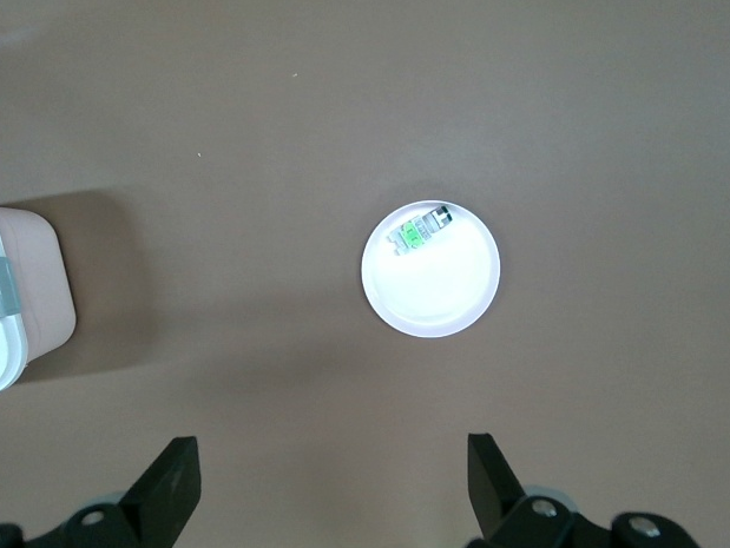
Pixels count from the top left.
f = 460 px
Depth of the white lidded box at (8, 336) from the viewer?
~20 inches.
Who's closer to the camera, the spot at pixel (650, 540) or the spot at pixel (239, 387)?
The spot at pixel (650, 540).
Quick one: depth of the pale pink plate at (438, 295)?
~25 inches.
How far would I have to move to get from the pale pink plate at (438, 295) to the white lidded box at (8, 336) in a straight line?
~20 inches.
Can you tell how far the spot at pixel (414, 424) is from the camera?
~26 inches.
Please tell me the depth of the spot at pixel (339, 521) as seen from the camera.
~27 inches.
Can you tell how far the spot at pixel (89, 521) is from the camera?
~4 inches.
